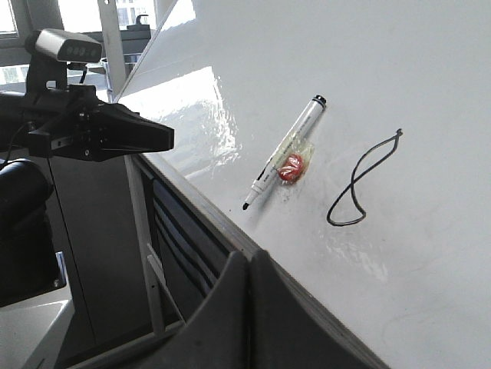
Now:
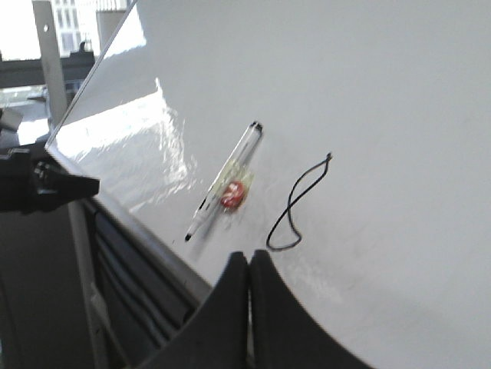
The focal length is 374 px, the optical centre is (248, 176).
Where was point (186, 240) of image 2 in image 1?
[243, 209]
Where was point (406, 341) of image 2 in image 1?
[478, 326]
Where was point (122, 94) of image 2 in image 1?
[179, 65]
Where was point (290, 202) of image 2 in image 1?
[354, 178]
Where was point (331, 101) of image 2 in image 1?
[405, 73]
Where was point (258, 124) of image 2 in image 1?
[321, 97]
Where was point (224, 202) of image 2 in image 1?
[283, 175]
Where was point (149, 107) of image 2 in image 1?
[206, 77]
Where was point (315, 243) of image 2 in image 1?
[380, 220]
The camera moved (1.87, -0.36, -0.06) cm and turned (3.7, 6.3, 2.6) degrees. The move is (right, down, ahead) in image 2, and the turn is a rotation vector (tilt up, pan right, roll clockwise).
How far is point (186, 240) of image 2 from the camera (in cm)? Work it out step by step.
Same point in image 1: (243, 209)
Lens distortion: small
Corrected for the turn = (243, 209) rotated by (-3.7, -6.3, -2.6) degrees = (204, 235)
Disparity in x = 204 - 186 = 18 px
Pixels from centre = 204 - 248 = -44 px
Depth = (focal length * move right - pixels from centre * move ahead) / disparity = (374 * 1.87 - (-44) * (-0.06)) / 18 = (699.38 - 2.64) / 18 = 696.74 / 18 = 38.7 cm
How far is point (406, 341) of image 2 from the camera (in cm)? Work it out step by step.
Same point in image 1: (478, 326)
Lens distortion: small
Corrected for the turn = (478, 326) rotated by (-3.7, -6.3, -2.6) degrees = (437, 335)
Disparity in x = 437 - 406 = 31 px
Pixels from centre = 437 - 248 = 189 px
Depth = (focal length * move right - pixels from centre * move ahead) / disparity = (374 * 1.87 - 189 * (-0.06)) / 31 = (699.38 - (-11.34)) / 31 = 710.72 / 31 = 22.9 cm
